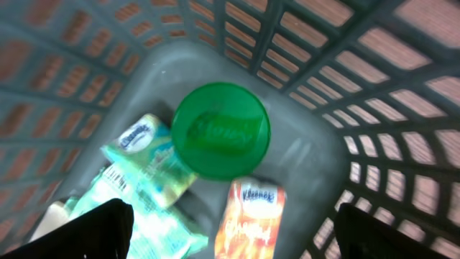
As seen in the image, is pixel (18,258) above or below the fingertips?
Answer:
below
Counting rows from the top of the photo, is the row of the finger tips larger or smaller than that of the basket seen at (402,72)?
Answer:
larger
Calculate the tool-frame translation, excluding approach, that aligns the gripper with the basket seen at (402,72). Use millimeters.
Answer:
77 millimeters to the right, 50 millimeters up
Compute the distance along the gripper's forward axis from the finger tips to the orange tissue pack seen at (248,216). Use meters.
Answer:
0.084 meters
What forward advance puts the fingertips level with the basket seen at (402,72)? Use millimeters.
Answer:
33 millimeters
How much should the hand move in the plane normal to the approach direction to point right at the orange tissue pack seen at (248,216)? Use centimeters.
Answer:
1.6 centimeters to the right, 9.0 centimeters down
